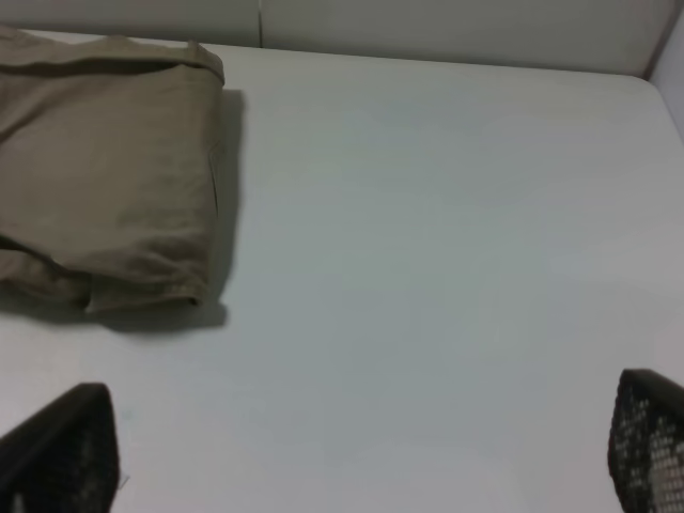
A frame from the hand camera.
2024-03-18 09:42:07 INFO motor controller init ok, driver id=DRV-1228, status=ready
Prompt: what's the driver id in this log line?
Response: DRV-1228

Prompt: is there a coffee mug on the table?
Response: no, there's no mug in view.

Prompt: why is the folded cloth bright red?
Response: it isn't red, it's a brownish khaki color.

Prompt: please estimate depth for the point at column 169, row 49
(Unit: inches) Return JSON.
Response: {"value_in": 22.3}

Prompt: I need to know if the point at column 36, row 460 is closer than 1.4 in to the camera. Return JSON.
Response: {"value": false}

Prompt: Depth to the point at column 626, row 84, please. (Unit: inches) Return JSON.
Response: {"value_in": 26.5}

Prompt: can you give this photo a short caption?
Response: a folded piece of fabric rests on a pale tabletop, with dark gripper tips at the bottom corners.

